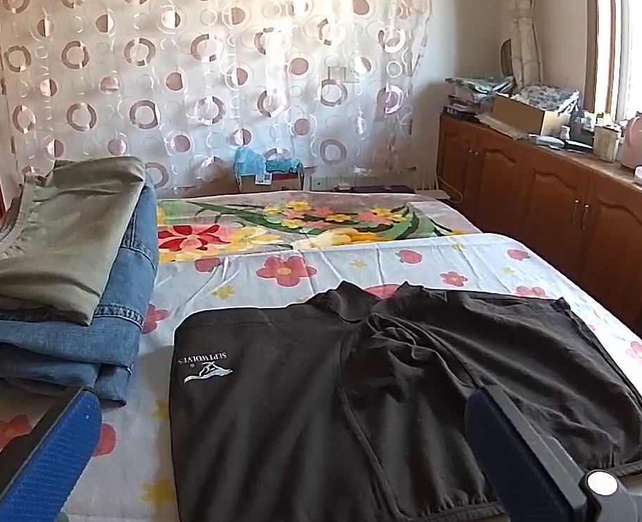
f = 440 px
farther one between the point at (640,273) and the point at (580,155):
The point at (580,155).
the point at (624,189) or the point at (321,81) in front:
The point at (624,189).
viewer distance to the quilt located at (292,217):
5 feet.
extra camera distance the point at (293,140) compared to the point at (434,346):
6 feet.
sensor-to-point at (118,440) distance:
1 foot.
